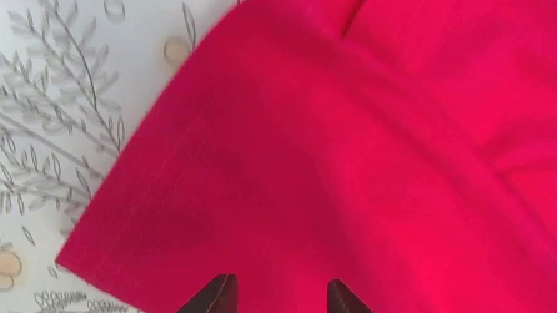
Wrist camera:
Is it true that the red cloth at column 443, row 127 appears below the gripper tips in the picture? No.
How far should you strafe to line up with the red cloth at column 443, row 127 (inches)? For the red cloth at column 443, row 127: 2.2 inches right.
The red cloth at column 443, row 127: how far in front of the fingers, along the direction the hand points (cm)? The red cloth at column 443, row 127: 4.9 centimeters.
